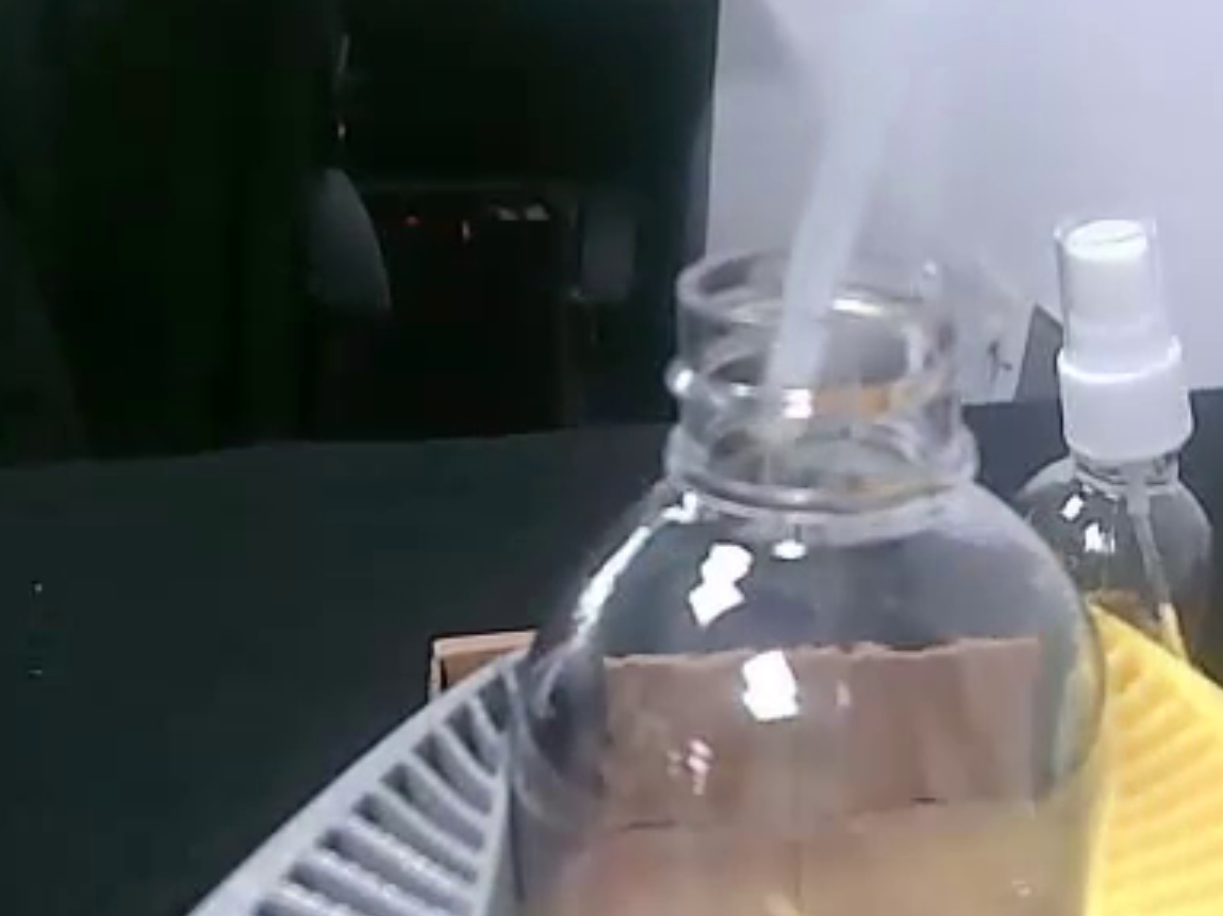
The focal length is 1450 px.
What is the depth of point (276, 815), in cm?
32.4
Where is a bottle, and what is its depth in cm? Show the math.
Position in the image: (809, 710)
Edge pixels: (515, 724), (1096, 724)
Size in the image = 1096 − 515 = 581 px
True size ≈ 4.1 cm
Distance from the camera = focal length × true size / size in the image = 1450 × 4.1 / 581 = 10.2 cm
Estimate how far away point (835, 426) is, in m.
0.097
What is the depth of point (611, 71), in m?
1.640
